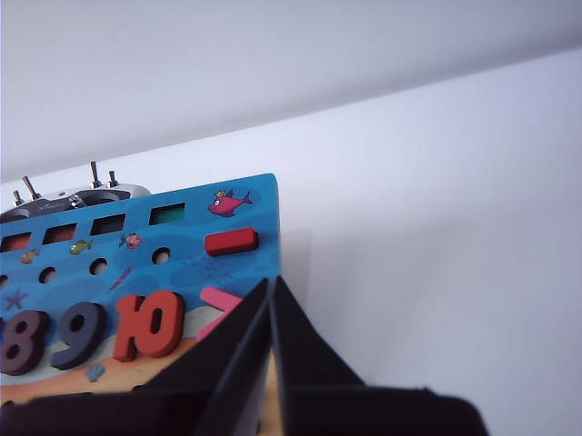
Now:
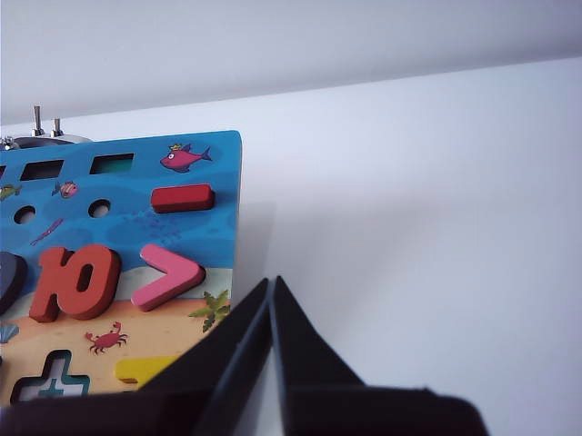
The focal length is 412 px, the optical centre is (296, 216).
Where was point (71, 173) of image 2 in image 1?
[133, 226]
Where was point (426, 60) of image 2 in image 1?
[447, 68]
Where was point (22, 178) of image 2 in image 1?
[91, 233]
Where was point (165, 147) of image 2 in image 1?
[210, 195]
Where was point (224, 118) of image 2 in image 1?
[256, 148]
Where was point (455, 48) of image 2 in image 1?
[474, 54]
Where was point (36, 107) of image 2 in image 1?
[92, 163]
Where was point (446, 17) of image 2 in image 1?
[462, 26]
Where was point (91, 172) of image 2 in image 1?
[150, 223]
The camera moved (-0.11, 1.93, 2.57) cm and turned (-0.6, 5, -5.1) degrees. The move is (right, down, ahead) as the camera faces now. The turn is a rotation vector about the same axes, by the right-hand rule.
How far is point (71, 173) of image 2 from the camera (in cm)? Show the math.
In image 1: (133, 226)
Lens distortion: small
Without the rotation = (133, 226) rotated by (0.6, -5, 5.1) degrees = (90, 205)
Disparity in y = 205 - 173 = 32 px
Pixels from centre = 205 - 216 = -11 px
Depth = (focal length * move down - pixels from centre * move ahead) / disparity = (412 * 1.93 - (-11) * 2.57) / 32 = (795.16 - (-28.27)) / 32 = 823.43 / 32 = 25.7 cm
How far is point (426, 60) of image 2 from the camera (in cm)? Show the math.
In image 1: (447, 68)
Lens distortion: small
Without the rotation = (447, 68) rotated by (0.6, -5, 5.1) degrees = (420, 80)
Disparity in y = 80 - 60 = 20 px
Pixels from centre = 80 - 216 = -136 px
Depth = (focal length * move down - pixels from centre * move ahead) / disparity = (412 * 1.93 - (-136) * 2.57) / 20 = (795.16 - (-349.52)) / 20 = 1144.68 / 20 = 57.2 cm
